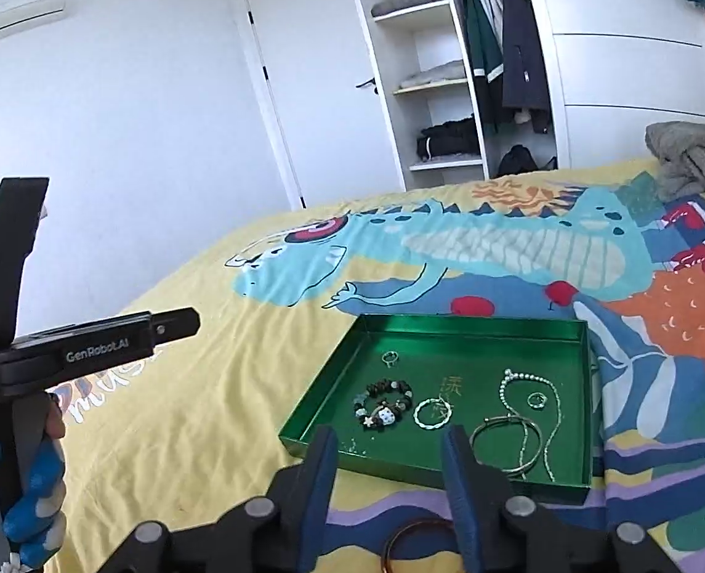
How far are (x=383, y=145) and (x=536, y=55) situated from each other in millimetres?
1195

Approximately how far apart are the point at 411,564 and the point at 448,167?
5.775ft

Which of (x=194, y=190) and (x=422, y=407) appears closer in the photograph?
(x=422, y=407)

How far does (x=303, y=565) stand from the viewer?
0.061 m

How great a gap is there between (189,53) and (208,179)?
0.882 m

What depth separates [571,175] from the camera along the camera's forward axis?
100.6 cm

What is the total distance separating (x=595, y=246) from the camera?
57.0 centimetres

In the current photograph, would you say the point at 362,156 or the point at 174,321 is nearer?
the point at 174,321

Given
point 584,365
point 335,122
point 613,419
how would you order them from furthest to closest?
point 335,122, point 584,365, point 613,419

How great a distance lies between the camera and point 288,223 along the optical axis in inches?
50.78

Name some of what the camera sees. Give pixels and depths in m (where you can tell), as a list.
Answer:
- pale twisted bangle [432,414]
- dark beaded bracelet [386,404]
- brown amber-toned bangle [426,561]
- small silver ring [390,358]
- shallow green metal tray [518,324]: 0.422 m
- silver bead chain [508,376]

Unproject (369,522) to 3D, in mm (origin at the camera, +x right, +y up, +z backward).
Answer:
(11, -201, -278)

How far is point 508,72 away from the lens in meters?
1.254

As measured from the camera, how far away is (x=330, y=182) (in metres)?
2.559

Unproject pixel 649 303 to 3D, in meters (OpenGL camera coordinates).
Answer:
(0.394, -0.009, -0.391)

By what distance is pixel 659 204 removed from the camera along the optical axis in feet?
1.940

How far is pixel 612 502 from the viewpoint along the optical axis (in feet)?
0.692

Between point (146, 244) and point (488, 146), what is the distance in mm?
1769
